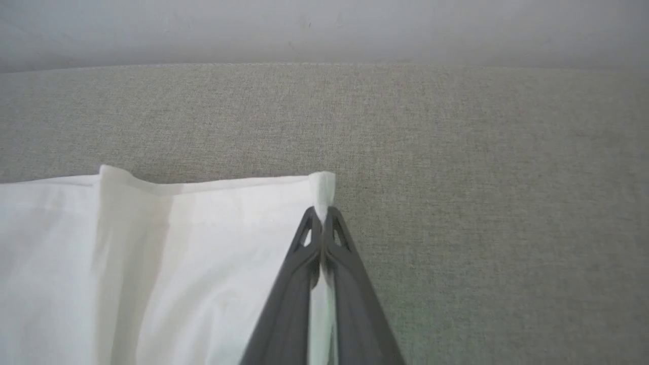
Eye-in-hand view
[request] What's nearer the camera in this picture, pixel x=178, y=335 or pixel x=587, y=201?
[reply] Pixel x=178, y=335 is in front.
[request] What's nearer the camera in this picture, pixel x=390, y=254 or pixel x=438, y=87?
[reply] Pixel x=390, y=254 is in front.
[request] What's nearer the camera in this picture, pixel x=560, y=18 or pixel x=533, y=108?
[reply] Pixel x=533, y=108 is in front.
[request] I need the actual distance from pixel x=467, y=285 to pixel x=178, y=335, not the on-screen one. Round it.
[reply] Approximately 16 centimeters.
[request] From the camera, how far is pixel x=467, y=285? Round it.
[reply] About 14 centimeters from the camera.
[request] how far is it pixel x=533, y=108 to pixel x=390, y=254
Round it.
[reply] Looks like 15 centimeters.
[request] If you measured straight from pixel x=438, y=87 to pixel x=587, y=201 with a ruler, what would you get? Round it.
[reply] The distance is about 12 centimeters.
